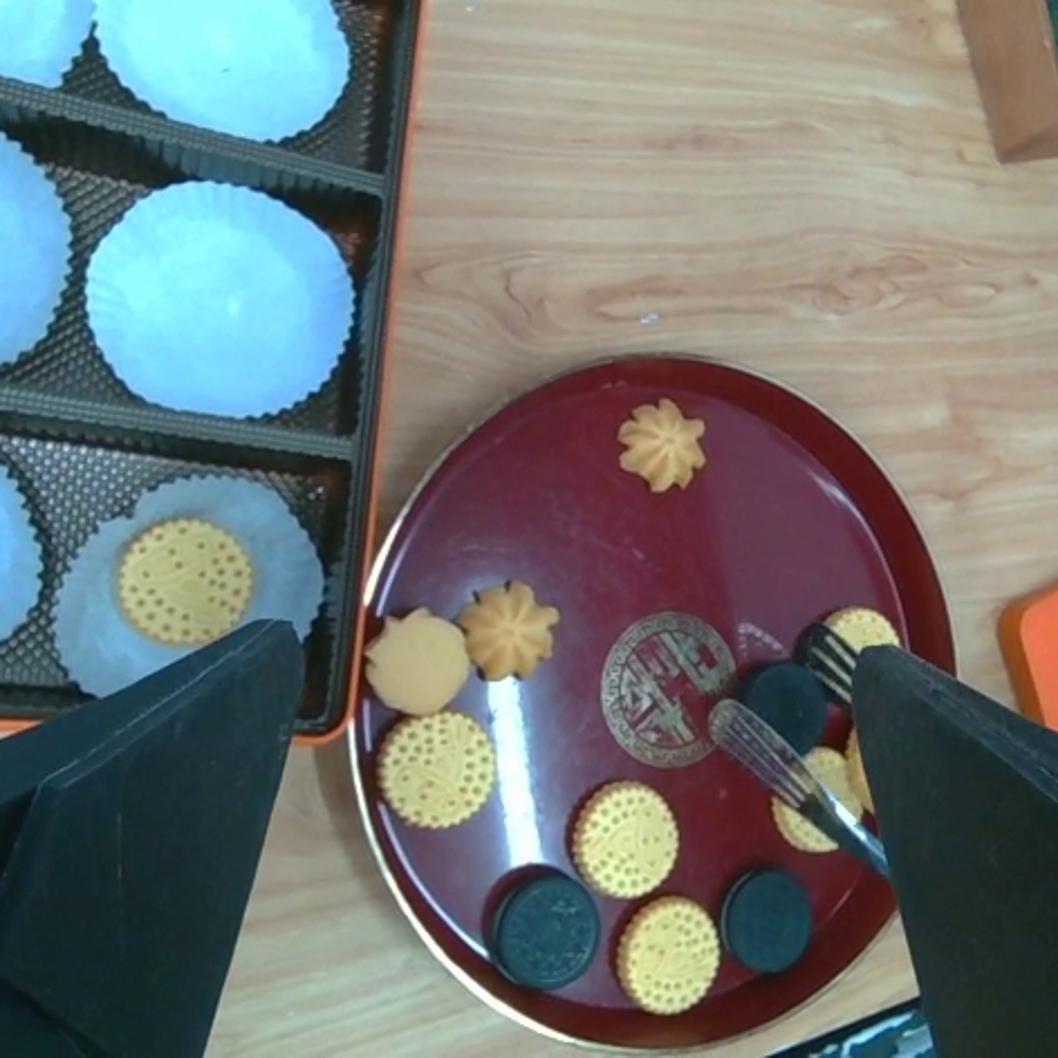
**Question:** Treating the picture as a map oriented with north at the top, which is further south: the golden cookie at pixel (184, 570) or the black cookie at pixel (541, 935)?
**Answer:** the black cookie

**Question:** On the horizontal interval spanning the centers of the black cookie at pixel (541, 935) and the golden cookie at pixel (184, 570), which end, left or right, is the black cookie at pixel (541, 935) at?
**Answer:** right

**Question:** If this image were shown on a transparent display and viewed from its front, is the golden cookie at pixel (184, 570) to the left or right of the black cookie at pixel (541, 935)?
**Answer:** left

